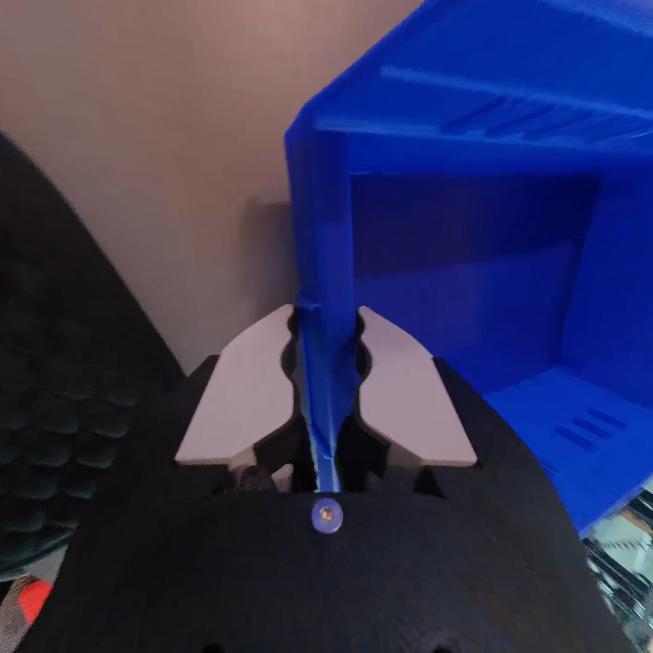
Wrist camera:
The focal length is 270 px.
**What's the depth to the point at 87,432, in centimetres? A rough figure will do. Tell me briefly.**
The depth of the point at 87,432 is 11 cm.

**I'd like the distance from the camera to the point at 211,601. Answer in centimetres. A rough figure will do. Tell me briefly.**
The point at 211,601 appears at a camera distance of 4 cm.

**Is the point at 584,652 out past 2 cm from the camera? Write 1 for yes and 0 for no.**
1

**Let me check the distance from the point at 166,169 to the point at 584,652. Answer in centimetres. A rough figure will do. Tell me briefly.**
The 3D distance between the point at 166,169 and the point at 584,652 comes to 17 cm.

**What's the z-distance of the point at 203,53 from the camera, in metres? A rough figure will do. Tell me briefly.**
The point at 203,53 appears at a camera distance of 0.11 m.

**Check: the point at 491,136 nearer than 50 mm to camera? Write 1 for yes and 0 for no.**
0

